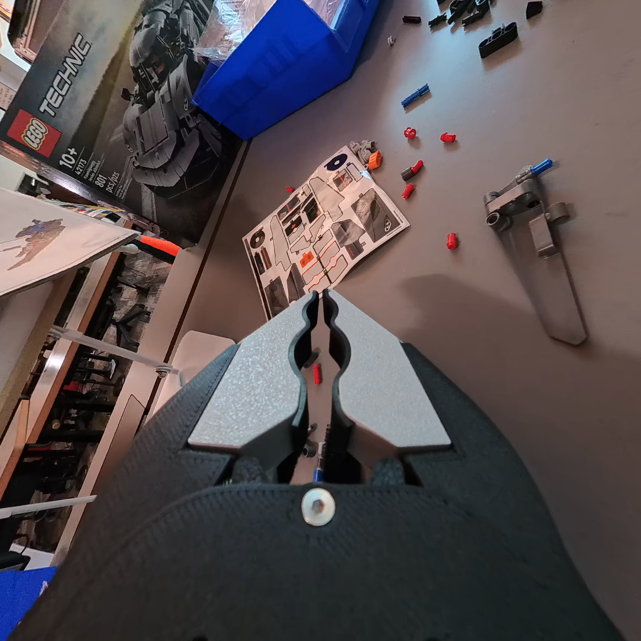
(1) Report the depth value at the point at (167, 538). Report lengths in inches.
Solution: 2in
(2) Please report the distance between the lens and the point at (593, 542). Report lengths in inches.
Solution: 4in
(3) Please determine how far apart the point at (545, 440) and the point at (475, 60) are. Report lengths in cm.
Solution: 28cm
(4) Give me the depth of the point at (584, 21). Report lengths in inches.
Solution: 7in
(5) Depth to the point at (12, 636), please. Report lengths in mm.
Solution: 39mm
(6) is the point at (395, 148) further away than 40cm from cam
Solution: No
